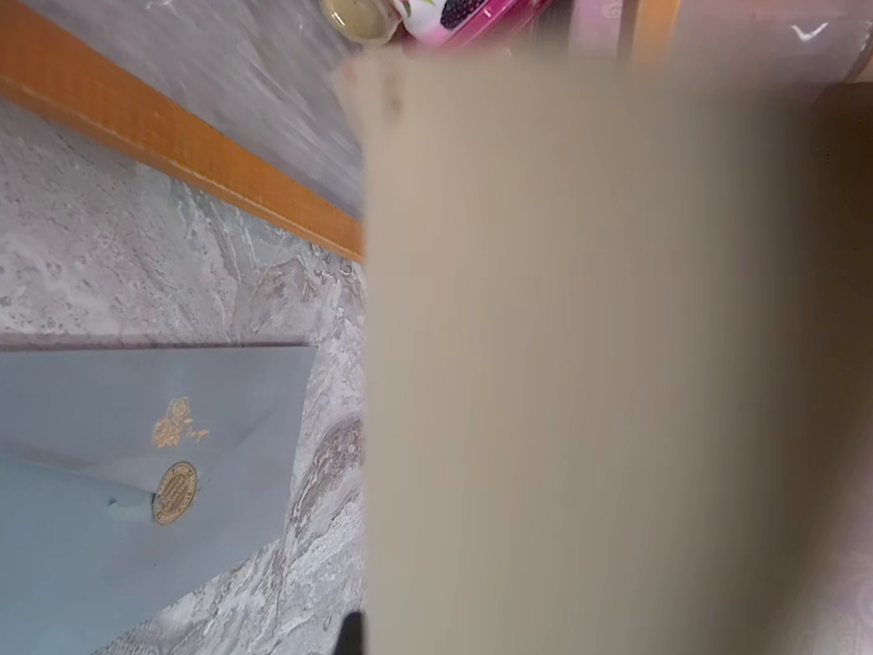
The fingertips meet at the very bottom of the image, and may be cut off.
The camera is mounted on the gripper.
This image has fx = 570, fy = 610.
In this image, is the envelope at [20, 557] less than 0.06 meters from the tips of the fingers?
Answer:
No
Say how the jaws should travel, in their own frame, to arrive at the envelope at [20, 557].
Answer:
Left: 0.112 meters, down: 0.056 meters, forward: 0.065 meters
